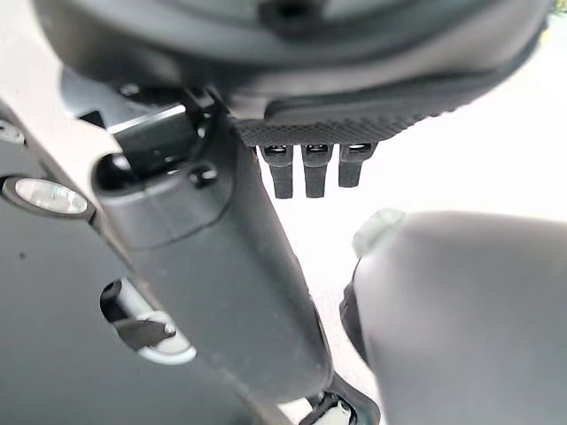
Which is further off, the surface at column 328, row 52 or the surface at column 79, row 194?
The farther one is the surface at column 79, row 194.
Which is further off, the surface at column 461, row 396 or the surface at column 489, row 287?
The farther one is the surface at column 489, row 287.
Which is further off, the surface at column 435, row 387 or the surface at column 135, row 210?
The farther one is the surface at column 435, row 387.
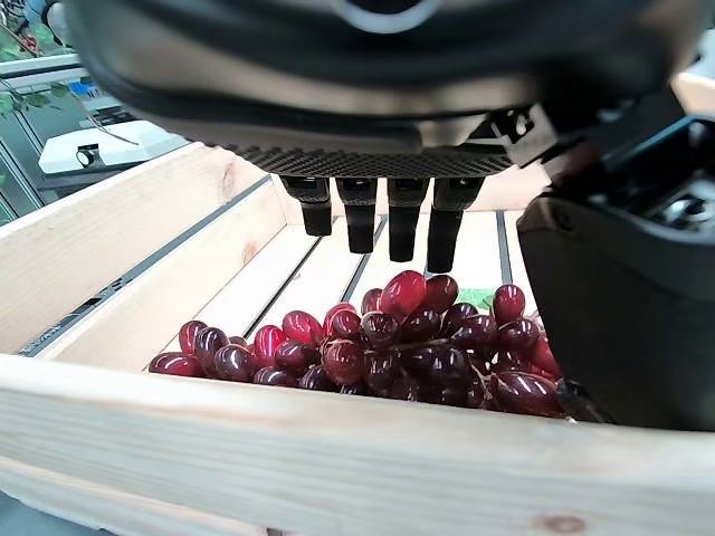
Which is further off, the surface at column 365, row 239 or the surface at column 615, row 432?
The farther one is the surface at column 365, row 239.
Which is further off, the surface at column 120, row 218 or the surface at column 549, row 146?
The farther one is the surface at column 120, row 218.
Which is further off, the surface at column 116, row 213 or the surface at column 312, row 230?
The farther one is the surface at column 116, row 213.
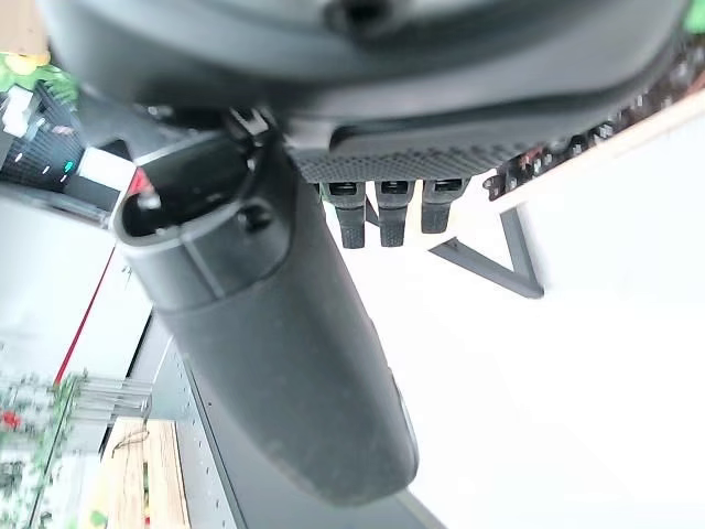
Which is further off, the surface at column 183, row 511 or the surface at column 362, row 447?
The farther one is the surface at column 183, row 511.
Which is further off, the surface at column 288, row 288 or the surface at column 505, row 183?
The farther one is the surface at column 505, row 183.
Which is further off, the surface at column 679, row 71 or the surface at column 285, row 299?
The farther one is the surface at column 679, row 71.
